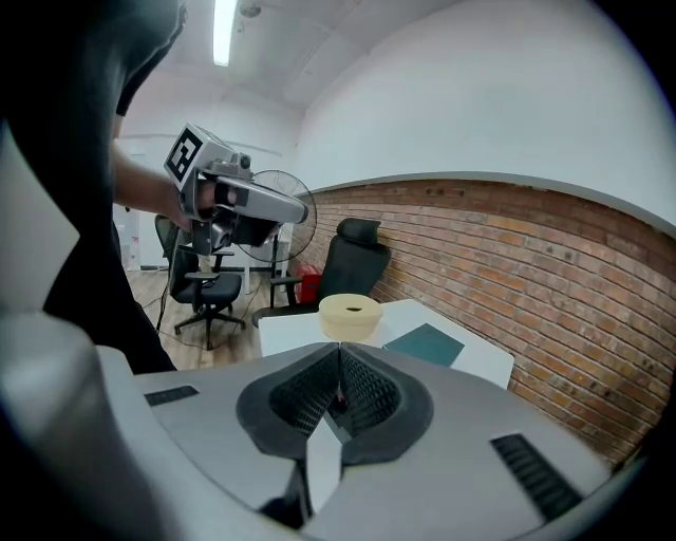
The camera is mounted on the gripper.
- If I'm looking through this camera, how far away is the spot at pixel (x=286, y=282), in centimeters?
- Depth: 114.0 centimeters.
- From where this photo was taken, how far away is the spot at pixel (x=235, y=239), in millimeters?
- 222 millimeters.
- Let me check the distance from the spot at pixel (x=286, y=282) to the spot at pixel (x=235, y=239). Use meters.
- Close to 0.956 meters.
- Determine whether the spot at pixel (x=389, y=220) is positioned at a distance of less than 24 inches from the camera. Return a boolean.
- false
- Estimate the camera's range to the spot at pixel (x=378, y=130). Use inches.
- The camera is 36.7 inches from the spot at pixel (x=378, y=130).
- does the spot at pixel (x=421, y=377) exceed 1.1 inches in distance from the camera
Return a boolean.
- true
